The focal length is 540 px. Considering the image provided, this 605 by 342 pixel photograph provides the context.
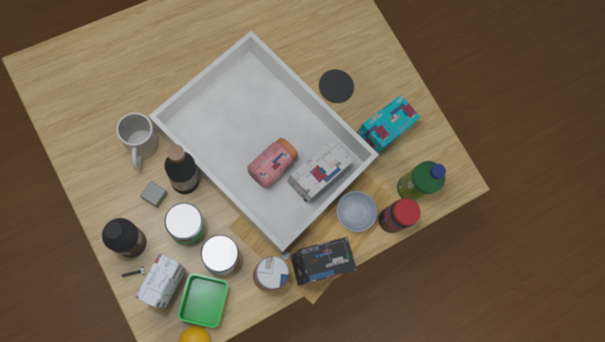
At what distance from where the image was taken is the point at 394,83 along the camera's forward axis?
1.313 m

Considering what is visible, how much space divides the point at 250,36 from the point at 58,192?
3.717 feet

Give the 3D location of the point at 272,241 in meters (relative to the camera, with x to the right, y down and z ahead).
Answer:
(-0.063, 0.147, 1.113)

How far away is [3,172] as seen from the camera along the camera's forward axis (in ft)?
6.372

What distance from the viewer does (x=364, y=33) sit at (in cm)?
133.6

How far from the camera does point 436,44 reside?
231.7 cm

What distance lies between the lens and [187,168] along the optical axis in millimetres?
1029

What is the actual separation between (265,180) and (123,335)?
1.054 meters

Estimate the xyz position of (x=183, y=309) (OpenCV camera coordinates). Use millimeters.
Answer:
(-246, 288, 1116)

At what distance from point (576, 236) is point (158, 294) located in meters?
1.844

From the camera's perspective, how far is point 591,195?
7.354 feet

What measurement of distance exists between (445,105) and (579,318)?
3.252ft

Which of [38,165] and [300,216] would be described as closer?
[300,216]

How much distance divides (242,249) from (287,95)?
373 millimetres

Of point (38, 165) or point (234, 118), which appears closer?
point (234, 118)

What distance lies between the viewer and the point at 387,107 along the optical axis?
121.2 centimetres

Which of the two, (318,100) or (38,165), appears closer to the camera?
(318,100)

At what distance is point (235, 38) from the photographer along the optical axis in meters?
1.285

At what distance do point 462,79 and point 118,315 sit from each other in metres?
1.653

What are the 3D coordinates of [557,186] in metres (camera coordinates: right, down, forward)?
(1.057, 0.064, 2.231)

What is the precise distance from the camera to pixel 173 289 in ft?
3.591
